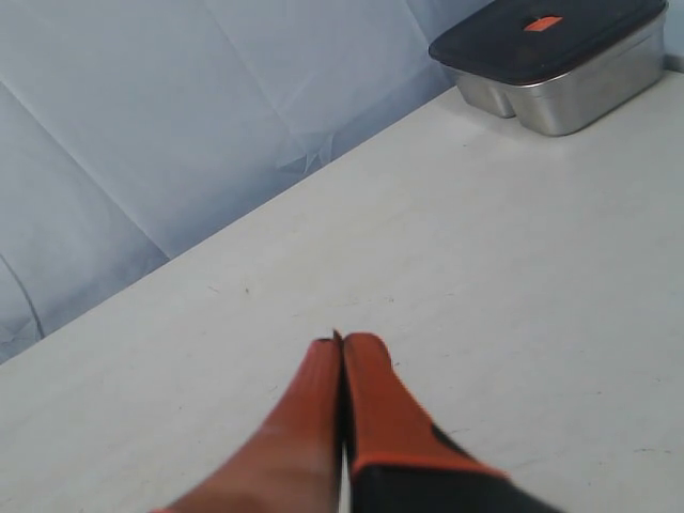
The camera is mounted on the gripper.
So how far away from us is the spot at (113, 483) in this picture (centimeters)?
41.9 centimeters
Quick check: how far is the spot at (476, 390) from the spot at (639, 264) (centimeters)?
14.1 centimeters
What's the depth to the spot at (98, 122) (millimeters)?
667 millimeters
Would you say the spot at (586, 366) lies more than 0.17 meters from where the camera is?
Yes
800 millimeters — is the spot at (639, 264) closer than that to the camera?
Yes
